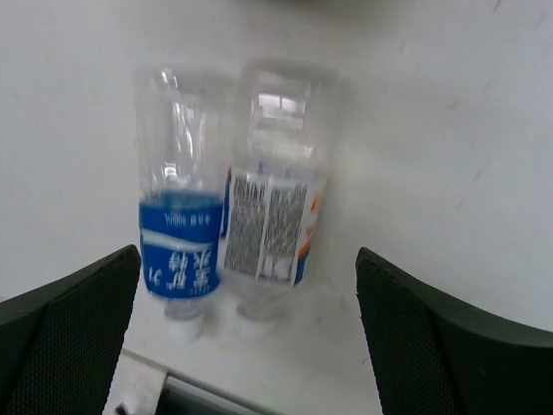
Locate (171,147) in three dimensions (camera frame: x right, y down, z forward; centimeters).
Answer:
(-8.7, -5.0, 31.9)

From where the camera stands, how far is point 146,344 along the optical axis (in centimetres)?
36.8

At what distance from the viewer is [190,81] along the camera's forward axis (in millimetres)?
304

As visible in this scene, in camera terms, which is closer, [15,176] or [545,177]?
[545,177]

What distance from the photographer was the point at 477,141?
276mm

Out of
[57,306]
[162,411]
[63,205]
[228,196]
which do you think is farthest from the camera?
[162,411]

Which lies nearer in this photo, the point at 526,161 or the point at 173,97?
the point at 526,161

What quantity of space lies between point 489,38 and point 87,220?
0.350m

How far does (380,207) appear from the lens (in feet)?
0.975

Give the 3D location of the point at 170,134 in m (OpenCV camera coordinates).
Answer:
(-0.087, -0.060, 0.317)

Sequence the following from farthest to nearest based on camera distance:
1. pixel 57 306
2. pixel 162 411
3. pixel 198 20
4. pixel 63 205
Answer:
1. pixel 162 411
2. pixel 63 205
3. pixel 198 20
4. pixel 57 306

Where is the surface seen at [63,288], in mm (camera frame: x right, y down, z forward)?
(-55, 21, 97)

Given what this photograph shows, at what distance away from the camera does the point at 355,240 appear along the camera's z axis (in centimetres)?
30.7

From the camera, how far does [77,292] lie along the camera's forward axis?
0.320 ft

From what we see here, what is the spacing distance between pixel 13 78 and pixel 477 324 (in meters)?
0.398

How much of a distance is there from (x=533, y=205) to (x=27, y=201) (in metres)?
0.426

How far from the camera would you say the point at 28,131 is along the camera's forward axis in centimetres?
34.2

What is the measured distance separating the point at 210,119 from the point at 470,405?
0.900 feet

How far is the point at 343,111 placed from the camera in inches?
11.34

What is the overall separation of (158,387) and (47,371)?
0.322 metres

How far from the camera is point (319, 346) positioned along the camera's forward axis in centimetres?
33.3

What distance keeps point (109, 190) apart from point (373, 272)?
282 millimetres
